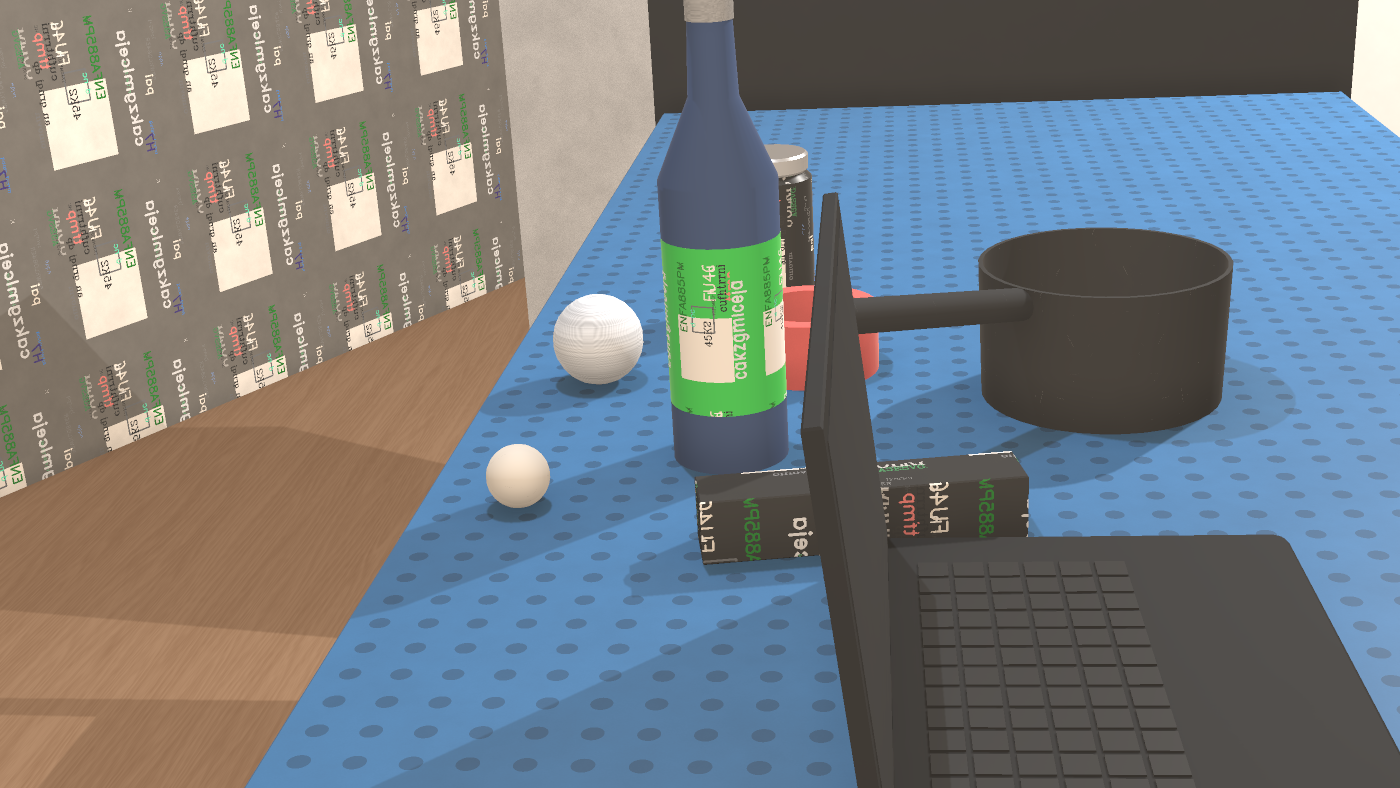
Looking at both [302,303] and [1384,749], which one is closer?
[1384,749]

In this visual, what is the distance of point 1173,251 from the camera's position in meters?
1.22

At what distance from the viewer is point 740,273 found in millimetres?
1050

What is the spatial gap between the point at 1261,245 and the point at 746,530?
2.448 feet

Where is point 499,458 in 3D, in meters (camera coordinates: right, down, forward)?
(-0.123, 0.040, 1.049)

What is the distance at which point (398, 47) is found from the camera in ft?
13.96

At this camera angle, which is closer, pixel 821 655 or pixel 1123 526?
pixel 821 655

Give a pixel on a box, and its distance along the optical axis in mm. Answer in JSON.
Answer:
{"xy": [908, 499], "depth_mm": 971}

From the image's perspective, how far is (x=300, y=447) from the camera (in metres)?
3.68

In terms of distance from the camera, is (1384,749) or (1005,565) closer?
(1384,749)

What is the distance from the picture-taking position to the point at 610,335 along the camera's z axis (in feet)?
4.03

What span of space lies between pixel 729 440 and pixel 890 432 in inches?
4.93

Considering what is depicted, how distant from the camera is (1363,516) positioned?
98.9cm

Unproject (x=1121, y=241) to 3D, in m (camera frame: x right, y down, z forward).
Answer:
(0.307, -0.111, 1.241)

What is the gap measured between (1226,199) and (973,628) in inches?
36.71

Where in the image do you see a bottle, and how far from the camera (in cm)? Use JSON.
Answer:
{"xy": [722, 266], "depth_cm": 104.7}

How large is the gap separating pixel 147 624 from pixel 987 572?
2327 mm

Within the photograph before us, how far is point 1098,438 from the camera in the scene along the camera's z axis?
111.9 centimetres

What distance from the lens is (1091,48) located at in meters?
2.12
